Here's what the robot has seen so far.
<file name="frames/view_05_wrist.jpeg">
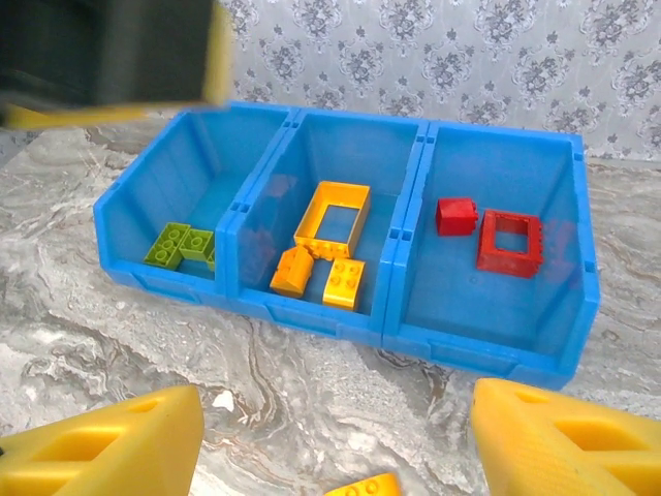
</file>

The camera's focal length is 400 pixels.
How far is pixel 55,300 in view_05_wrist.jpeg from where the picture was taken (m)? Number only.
0.471
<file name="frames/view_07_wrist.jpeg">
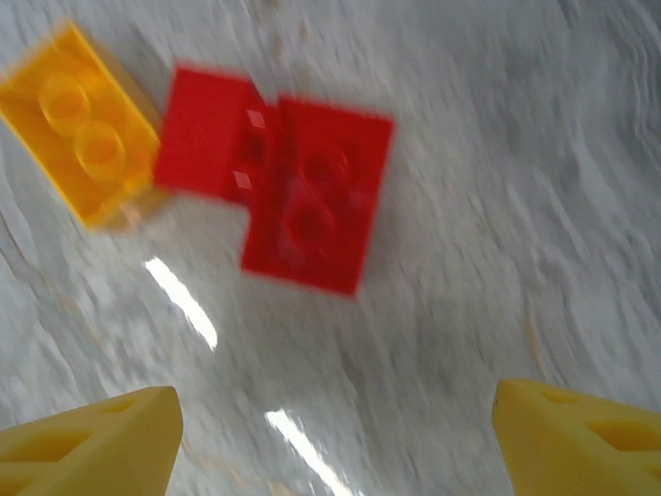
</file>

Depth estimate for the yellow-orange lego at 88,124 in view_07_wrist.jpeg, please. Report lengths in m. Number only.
0.109
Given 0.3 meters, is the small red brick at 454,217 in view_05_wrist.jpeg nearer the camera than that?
no
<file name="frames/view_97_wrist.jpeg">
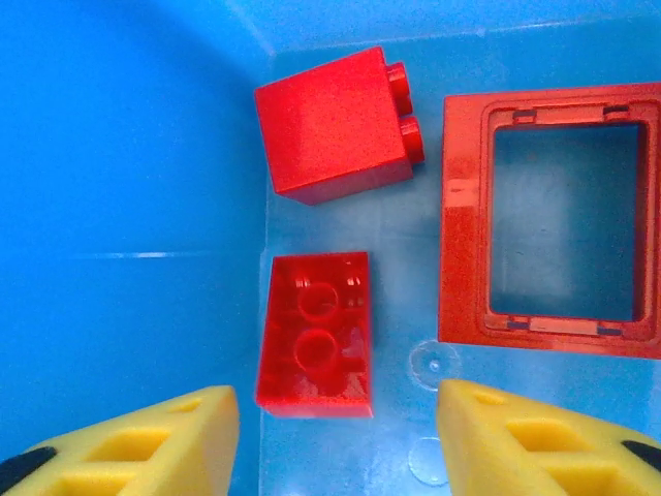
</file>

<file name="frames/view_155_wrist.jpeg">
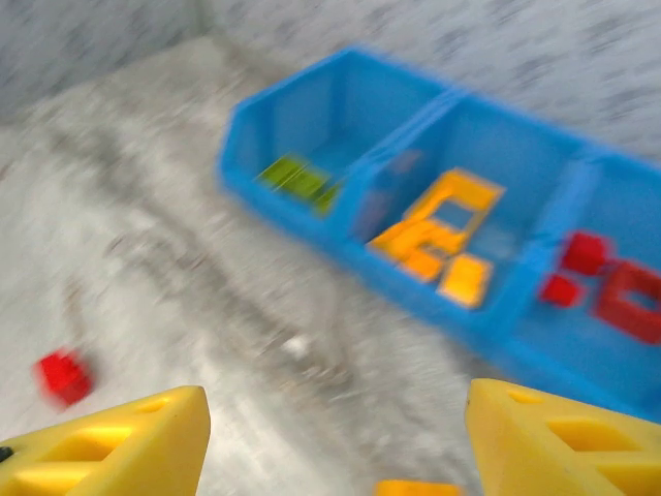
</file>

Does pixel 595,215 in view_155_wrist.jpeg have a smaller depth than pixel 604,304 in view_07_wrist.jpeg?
no
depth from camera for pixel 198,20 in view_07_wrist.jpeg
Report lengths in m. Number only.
0.129
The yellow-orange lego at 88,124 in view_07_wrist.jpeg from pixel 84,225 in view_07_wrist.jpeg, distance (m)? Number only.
0.028
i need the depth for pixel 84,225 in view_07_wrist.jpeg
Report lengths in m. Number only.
0.107
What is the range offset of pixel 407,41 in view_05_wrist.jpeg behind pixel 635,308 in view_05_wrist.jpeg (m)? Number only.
0.116
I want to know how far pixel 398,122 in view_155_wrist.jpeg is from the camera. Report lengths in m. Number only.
0.505
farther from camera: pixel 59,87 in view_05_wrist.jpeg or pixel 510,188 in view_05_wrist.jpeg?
pixel 510,188 in view_05_wrist.jpeg
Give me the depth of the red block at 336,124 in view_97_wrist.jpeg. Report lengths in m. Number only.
0.111
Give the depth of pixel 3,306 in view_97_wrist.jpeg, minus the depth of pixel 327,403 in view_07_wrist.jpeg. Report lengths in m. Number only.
-0.065
